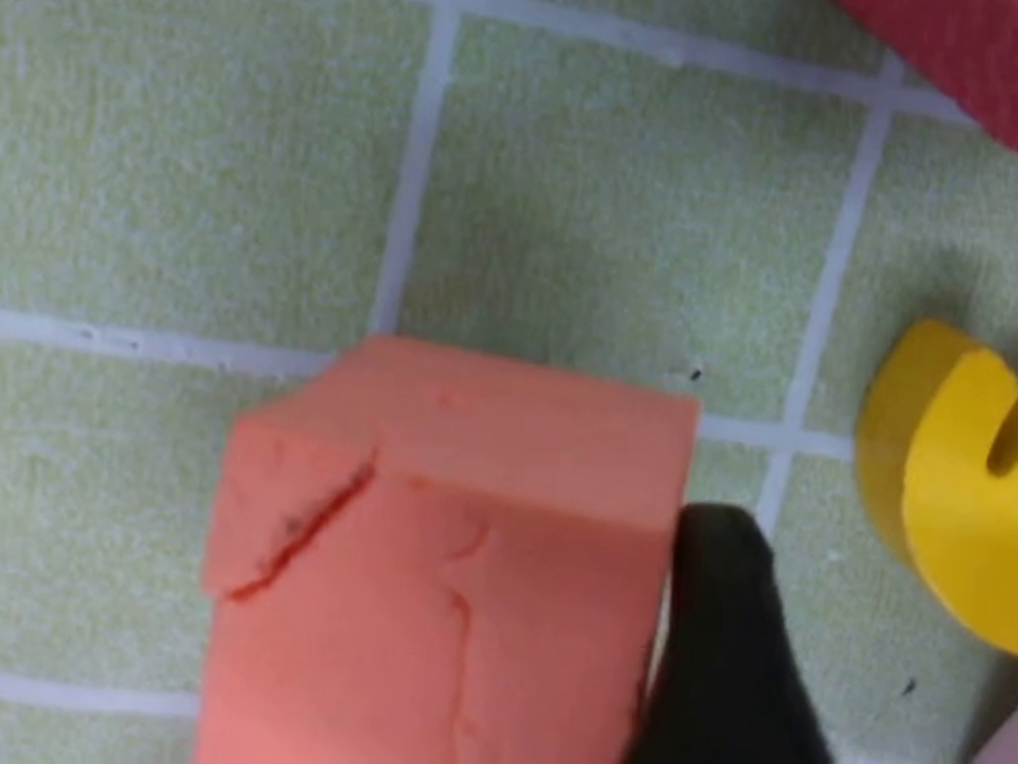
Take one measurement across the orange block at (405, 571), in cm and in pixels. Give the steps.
True span ≈ 3.5 cm
Endpoints: (210, 533), (658, 621)
Apparent span = √((658 − 210)² + (621 − 533)²) = 457 px
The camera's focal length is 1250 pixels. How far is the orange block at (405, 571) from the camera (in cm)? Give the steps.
Distance = focal length × true span ÷ apparent span = 1250 × 3.5 ÷ 457 = 9.6 cm
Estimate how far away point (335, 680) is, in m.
0.10
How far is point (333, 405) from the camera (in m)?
0.11
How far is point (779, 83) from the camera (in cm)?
14.2
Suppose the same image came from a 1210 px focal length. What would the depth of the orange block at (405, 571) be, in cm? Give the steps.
Distance = focal length × true span ÷ apparent span = 1210 × 3.5 ÷ 457 = 9.3 cm
